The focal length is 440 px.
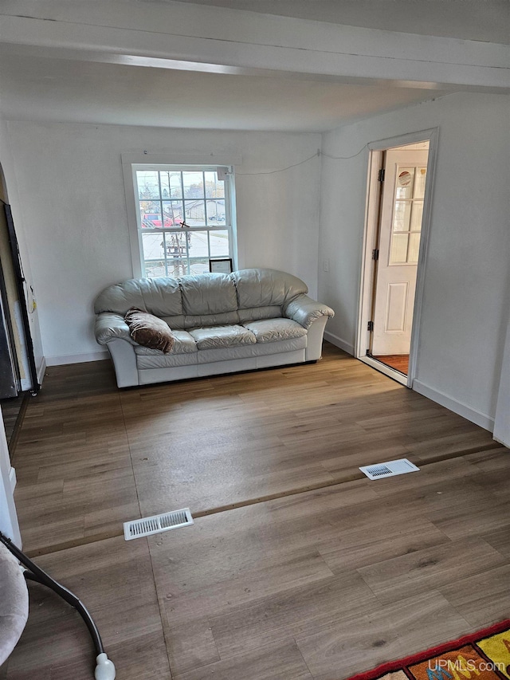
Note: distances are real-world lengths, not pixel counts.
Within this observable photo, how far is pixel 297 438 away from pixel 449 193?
7.17 ft

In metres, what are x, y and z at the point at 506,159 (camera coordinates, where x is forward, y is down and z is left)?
(2.88, -1.19, -1.65)

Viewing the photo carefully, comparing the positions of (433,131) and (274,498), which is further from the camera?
(433,131)

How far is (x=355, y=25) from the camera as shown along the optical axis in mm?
2100

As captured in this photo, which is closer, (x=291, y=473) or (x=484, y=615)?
(x=484, y=615)

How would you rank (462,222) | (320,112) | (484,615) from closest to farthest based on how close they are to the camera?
(484,615) < (462,222) < (320,112)

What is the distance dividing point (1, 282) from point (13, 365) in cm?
65

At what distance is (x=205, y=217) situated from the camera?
5035 millimetres

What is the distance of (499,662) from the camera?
1.56m

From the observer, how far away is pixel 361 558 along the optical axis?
80.2 inches

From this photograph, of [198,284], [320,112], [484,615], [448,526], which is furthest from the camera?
[198,284]

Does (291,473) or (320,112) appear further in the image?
(320,112)

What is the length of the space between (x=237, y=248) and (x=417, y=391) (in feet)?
8.49

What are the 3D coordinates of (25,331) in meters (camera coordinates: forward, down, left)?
(3.67, -0.07, 1.93)

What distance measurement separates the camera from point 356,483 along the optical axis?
8.52ft

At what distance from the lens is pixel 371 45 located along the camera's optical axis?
216 cm

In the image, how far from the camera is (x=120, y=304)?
14.5 feet

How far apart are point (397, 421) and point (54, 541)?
7.98 ft

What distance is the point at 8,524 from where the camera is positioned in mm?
1919

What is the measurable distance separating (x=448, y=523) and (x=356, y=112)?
3.45 meters

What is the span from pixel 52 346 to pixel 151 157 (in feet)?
7.42

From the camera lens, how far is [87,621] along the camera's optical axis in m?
1.67

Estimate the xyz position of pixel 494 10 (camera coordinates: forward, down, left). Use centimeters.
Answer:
(199, -150, -109)
